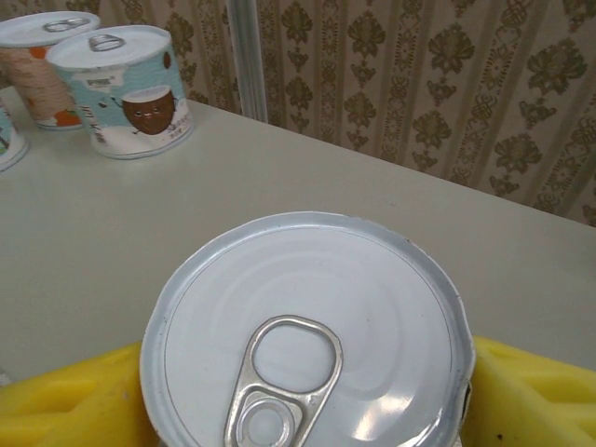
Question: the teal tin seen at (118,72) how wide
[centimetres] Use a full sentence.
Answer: The width of the teal tin seen at (118,72) is 6.6 cm.

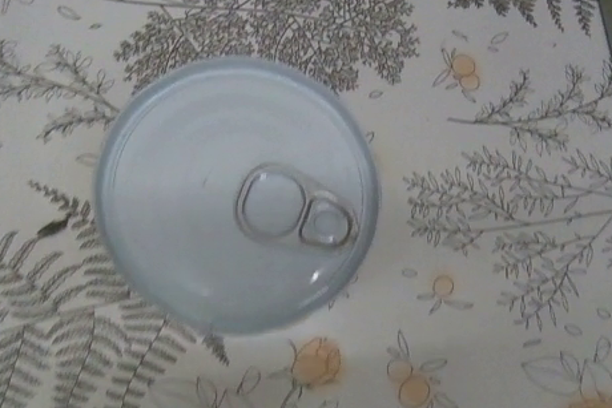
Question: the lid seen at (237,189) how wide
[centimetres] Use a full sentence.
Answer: The width of the lid seen at (237,189) is 7.4 cm.

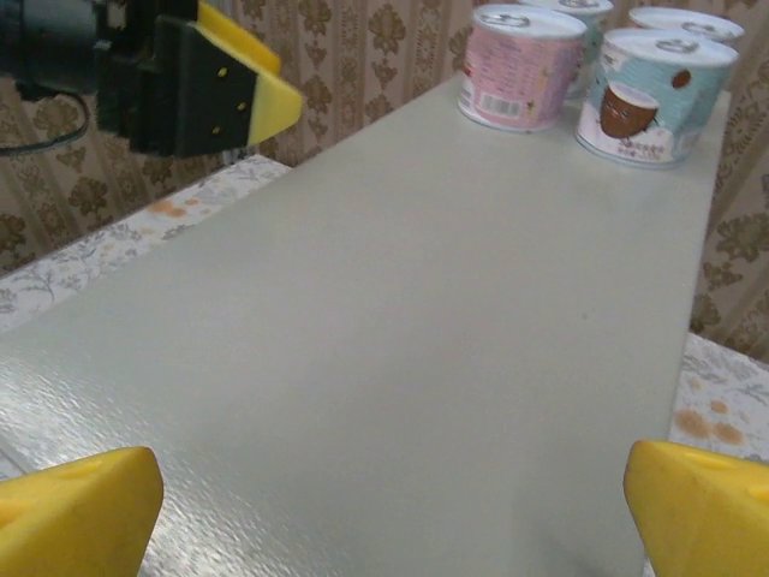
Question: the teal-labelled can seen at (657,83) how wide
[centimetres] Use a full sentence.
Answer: The width of the teal-labelled can seen at (657,83) is 7.1 cm.

